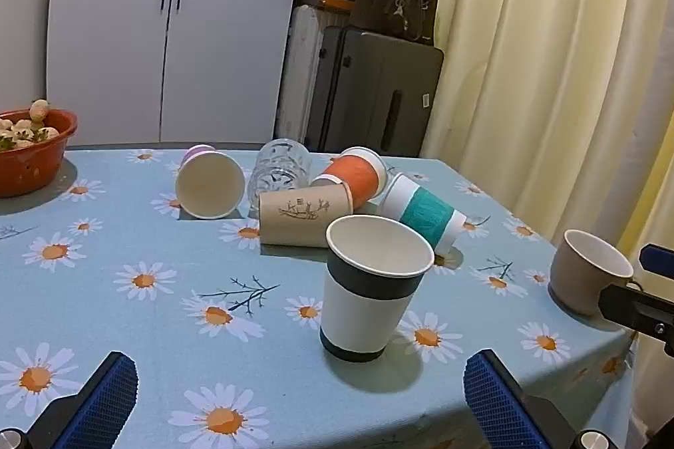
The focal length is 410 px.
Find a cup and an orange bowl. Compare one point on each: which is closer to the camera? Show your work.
Cup: pixel (366, 287), depth ≈ 25.4 cm
Orange bowl: pixel (3, 173), depth ≈ 37.4 cm
Depths: 25.4 < 37.4
Closer to the camera: cup
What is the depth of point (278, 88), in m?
1.706
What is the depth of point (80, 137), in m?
1.519
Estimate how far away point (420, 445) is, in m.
0.282
